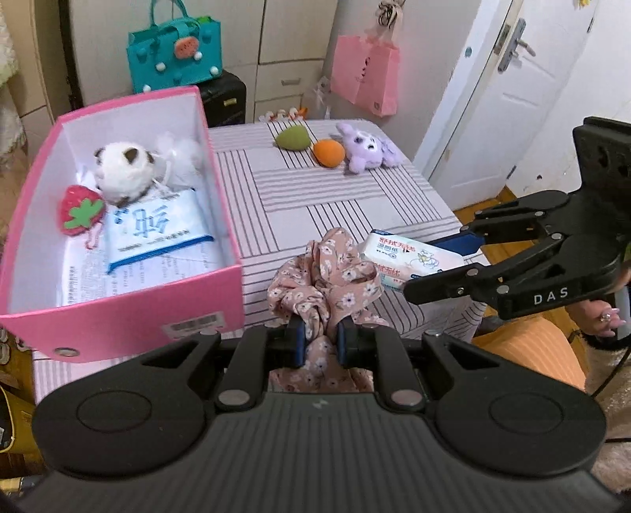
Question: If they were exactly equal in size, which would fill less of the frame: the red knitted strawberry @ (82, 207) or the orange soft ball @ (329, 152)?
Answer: the orange soft ball

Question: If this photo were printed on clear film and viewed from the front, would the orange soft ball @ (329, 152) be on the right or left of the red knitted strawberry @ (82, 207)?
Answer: right

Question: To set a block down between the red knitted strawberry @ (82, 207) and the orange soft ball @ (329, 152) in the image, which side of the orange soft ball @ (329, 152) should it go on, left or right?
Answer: left

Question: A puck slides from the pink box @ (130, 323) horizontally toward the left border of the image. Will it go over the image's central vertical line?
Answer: no

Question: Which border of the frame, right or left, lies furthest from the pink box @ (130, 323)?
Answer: right

